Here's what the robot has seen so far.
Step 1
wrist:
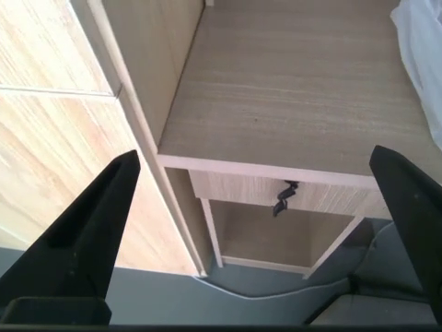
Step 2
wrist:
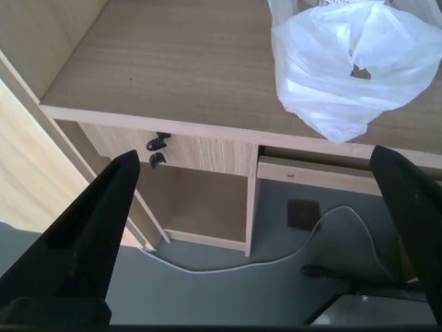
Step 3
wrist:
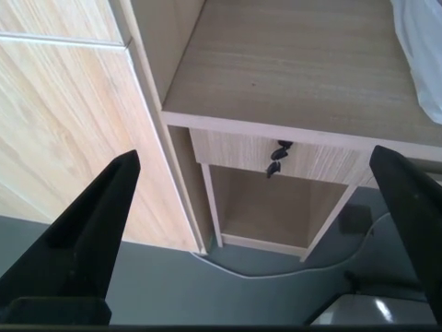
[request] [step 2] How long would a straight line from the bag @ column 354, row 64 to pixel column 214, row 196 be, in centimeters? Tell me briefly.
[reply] 73.1 centimetres or so.
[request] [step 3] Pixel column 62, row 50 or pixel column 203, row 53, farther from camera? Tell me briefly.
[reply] Pixel column 203, row 53 is farther.
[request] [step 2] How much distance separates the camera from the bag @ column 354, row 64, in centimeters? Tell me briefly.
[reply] Estimated at 26.6 centimetres.
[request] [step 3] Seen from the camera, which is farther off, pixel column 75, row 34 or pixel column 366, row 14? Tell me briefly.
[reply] The more distant is pixel column 366, row 14.
